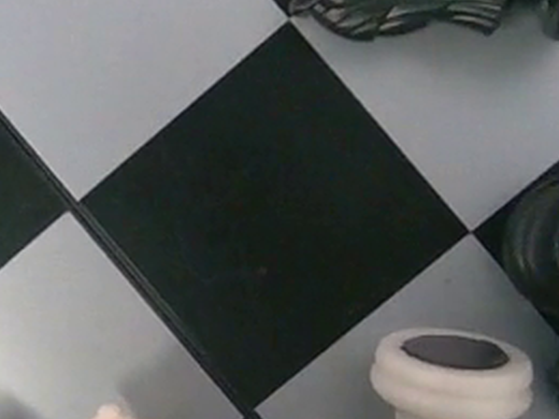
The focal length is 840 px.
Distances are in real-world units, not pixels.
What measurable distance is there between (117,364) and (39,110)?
31 millimetres

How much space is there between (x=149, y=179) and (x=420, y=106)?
3.1cm

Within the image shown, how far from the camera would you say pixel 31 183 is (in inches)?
3.74

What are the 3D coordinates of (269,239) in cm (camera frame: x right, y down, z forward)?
(-0.1, 0.3, 9.8)

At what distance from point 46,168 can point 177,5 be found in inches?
0.94

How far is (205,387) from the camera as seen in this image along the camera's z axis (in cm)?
9.6

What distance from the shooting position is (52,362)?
0.310 ft

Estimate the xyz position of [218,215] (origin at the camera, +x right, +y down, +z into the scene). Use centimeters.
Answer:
(-0.7, 0.1, 9.7)

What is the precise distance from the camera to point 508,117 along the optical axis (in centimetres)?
10.1

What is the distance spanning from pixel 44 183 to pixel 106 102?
0.012 m

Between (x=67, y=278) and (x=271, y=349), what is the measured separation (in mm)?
25

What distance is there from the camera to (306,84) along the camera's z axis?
99 millimetres

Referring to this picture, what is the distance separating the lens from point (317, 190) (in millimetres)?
99

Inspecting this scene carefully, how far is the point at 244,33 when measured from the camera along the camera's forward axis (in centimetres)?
9.8

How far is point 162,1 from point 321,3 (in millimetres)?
18

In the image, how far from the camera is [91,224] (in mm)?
96

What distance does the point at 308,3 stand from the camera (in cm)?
9.4

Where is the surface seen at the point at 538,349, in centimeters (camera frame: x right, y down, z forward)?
(2.9, 1.6, 10.0)
